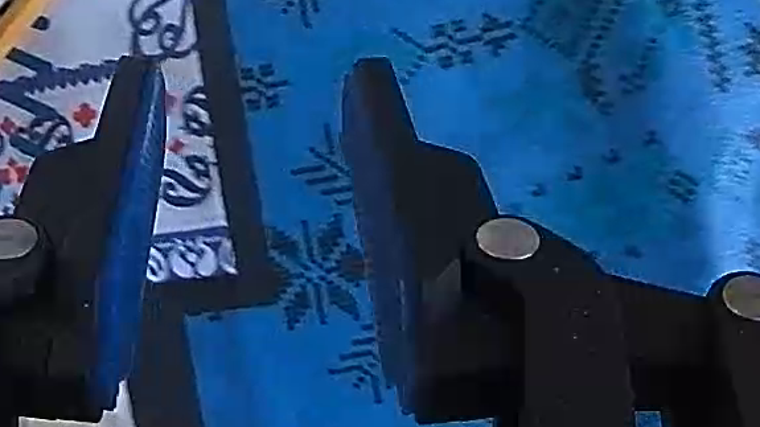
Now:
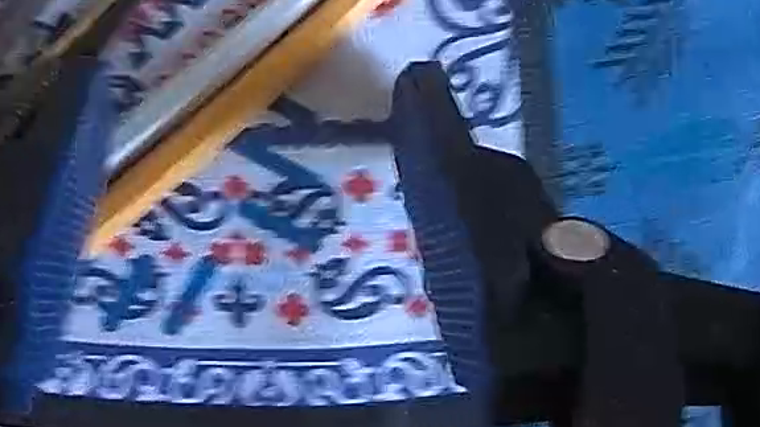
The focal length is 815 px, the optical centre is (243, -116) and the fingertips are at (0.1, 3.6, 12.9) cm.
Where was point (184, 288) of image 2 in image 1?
out of view
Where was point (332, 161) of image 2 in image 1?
[65, 98]
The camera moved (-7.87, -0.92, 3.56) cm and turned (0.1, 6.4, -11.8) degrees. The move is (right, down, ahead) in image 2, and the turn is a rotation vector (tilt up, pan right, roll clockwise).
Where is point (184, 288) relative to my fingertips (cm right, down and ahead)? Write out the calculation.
In image 1: out of view, so can't triangulate
Estimated depth ≈ 11.9 cm
Right of the camera ≈ -0.9 cm
Down from the camera ≈ 6.5 cm
Offset = (right, down, depth) - fingertips = (-0.9, 6.5, 11.9) - (0.1, 3.6, 12.9) = (-1.0, 2.9, -1.0) cm
Would closing now pinch that exact spot? no
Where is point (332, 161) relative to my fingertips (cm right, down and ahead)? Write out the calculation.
In image 1: (65, 98)
Lens distortion: small
Without the rotation = (65, 98) rotated by (-0.1, -6.4, 11.8) degrees = (-75, 55)
Disparity in x = -75 - 332 = -407 px
Pixels from centre = -75 - 243 = -318 px
Depth = (focal length * move right - pixels from centre * move ahead) / disparity = (815 * (-7.87) - (-318) * 3.56) / (-407) = (-6414.05 - (-1132.08)) / (-407) = -5281.97 / (-407) = 13.0 cm
Right of the camera ≈ 1.5 cm
Down from the camera ≈ 4.6 cm
Offset = (right, down, depth) - fingertips = (1.5, 4.6, 13.0) - (0.1, 3.6, 12.9) = (1.4, 1.0, 0.1) cm
Would closing now pinch that exact spot? yes
